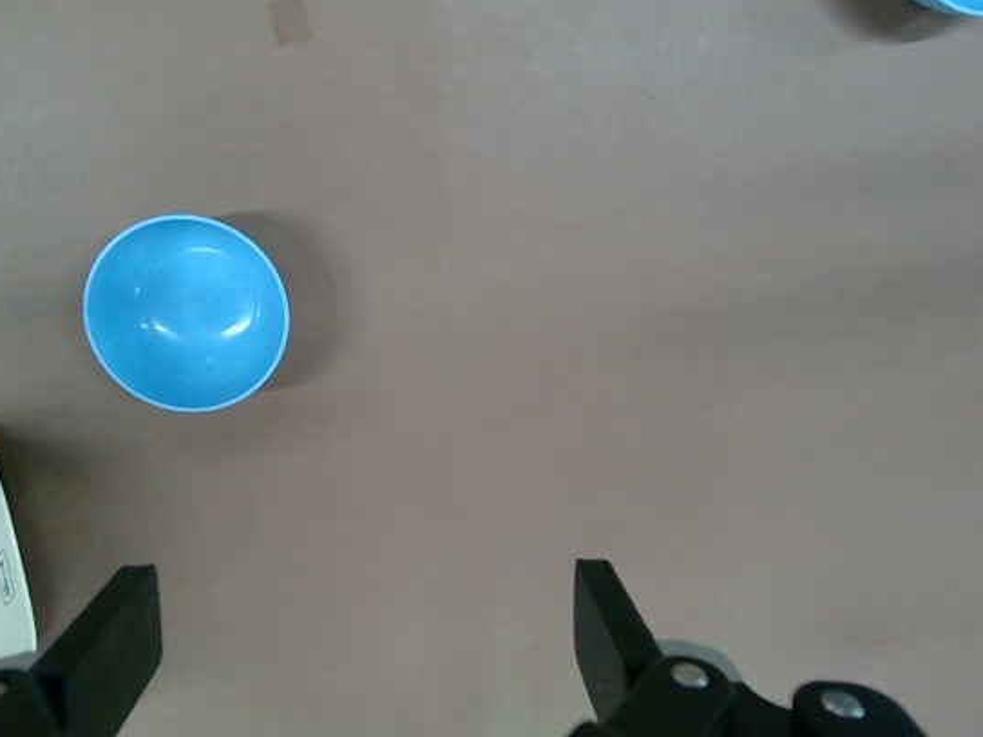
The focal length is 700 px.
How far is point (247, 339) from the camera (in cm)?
50.2
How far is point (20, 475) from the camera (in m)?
0.540
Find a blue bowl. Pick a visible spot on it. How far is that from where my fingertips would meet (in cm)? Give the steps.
Where the fingertips would meet: pixel (370, 575), depth: about 16.4 cm
Blue bowl: pixel (185, 301), depth: about 50.2 cm
Ahead = object depth - fingertip depth = 50.2 - 16.4 = 33.8 cm
Right of the fingertips: about -15.4 cm
Down from the fingertips: about -6.9 cm
Straight-line distance = sqrt(ahead^2 + right^2 + down^2) = sqrt(33.8^2 + (-15.4)^2 + (-6.9)^2) = 37.8 cm
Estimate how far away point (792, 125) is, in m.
0.509
